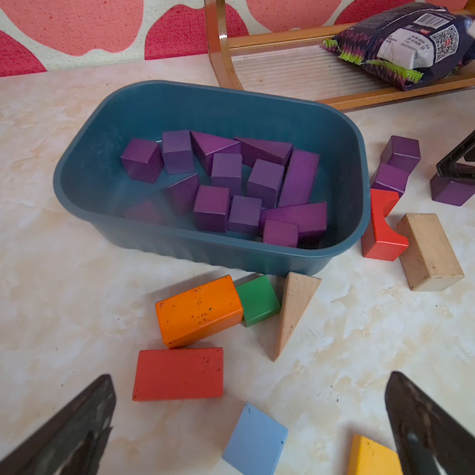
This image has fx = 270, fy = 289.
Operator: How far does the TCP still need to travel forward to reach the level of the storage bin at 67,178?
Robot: 143 millimetres
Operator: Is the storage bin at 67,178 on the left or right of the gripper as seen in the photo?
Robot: Left
